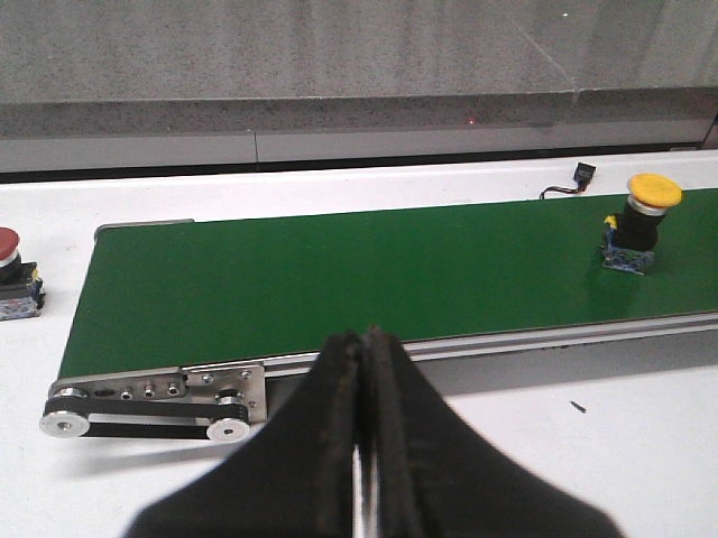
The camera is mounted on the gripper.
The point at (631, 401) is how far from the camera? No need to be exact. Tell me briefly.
The distance from the camera to the point at (631, 401) is 17 in.

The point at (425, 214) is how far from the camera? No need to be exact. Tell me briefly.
The distance from the camera to the point at (425, 214) is 19 in.

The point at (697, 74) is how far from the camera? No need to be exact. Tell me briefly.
The distance from the camera to the point at (697, 74) is 27 in.

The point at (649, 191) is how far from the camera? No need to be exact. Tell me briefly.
The distance from the camera to the point at (649, 191) is 16 in.

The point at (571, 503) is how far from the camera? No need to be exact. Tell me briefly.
The distance from the camera to the point at (571, 503) is 2 in.

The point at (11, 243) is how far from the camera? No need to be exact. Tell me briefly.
The distance from the camera to the point at (11, 243) is 17 in.

